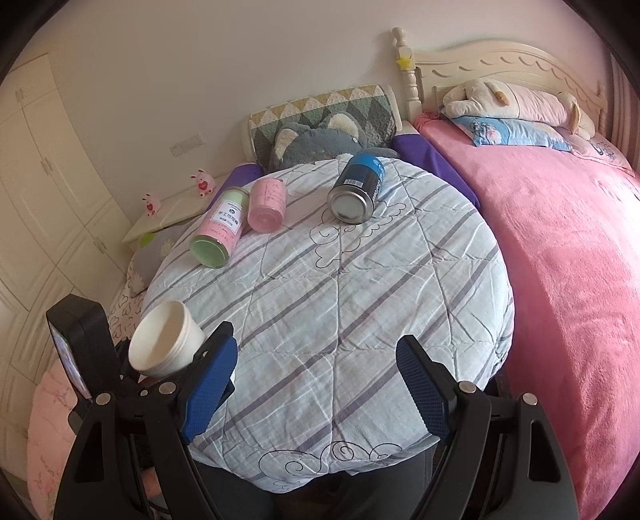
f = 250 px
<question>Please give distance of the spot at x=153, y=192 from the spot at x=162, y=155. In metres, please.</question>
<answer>Roughly 0.325 metres in a straight line.</answer>
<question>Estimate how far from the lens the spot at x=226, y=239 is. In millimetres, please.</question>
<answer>Roughly 329 millimetres from the viewpoint.</answer>
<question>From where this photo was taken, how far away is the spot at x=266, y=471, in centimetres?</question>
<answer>Looks like 16.7 centimetres.</answer>
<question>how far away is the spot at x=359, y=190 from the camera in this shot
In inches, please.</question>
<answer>I'd say 11.6 inches.</answer>
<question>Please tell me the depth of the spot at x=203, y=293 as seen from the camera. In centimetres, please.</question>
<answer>I'd estimate 32.3 centimetres.</answer>
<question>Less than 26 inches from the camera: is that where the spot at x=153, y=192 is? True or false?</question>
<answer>false</answer>
